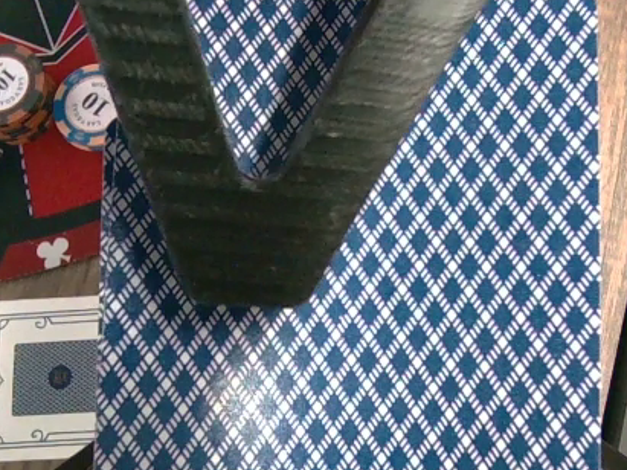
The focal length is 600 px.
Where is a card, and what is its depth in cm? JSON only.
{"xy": [38, 383], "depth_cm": 24.0}
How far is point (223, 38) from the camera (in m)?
0.08
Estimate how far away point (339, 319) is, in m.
0.07
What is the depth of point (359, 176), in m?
0.07
